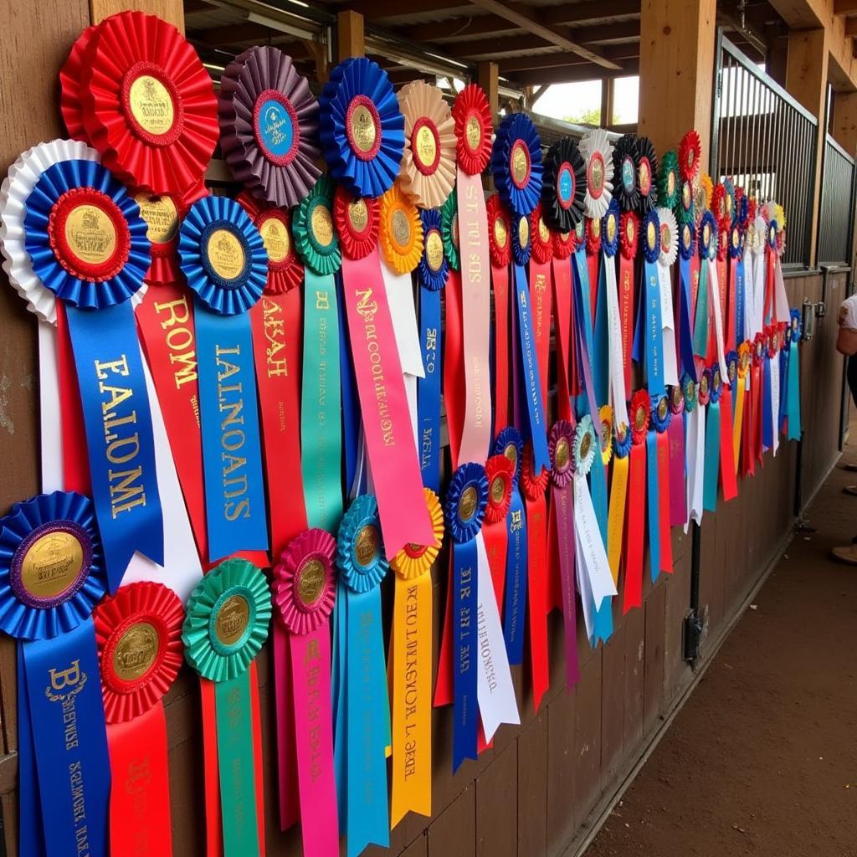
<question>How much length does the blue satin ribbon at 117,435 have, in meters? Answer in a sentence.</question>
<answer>The true length of the blue satin ribbon at 117,435, not its pixel size, is 0.20 m.</answer>
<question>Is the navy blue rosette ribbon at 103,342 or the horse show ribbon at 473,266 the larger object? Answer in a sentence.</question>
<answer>Between the navy blue rosette ribbon at 103,342 and the horse show ribbon at 473,266, the bigger item is the horse show ribbon.</answer>
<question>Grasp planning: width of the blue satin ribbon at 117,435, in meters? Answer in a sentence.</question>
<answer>Edge to edge, the blue satin ribbon at 117,435 spans 0.05 m.</answer>
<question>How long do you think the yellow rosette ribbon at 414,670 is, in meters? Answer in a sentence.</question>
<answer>In real life, the yellow rosette ribbon at 414,670 is about 0.32 m long.</answer>
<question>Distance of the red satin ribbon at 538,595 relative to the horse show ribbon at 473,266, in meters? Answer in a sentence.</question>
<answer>The distance of the horse show ribbon at 473,266 from the red satin ribbon at 538,595 is about 0.41 m.</answer>
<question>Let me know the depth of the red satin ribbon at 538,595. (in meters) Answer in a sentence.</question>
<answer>The camera is separated from the red satin ribbon at 538,595 by 1.48 m.</answer>
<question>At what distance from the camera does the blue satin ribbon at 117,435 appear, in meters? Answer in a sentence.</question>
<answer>Measured from the camera, the blue satin ribbon at 117,435 is 0.92 m away.</answer>
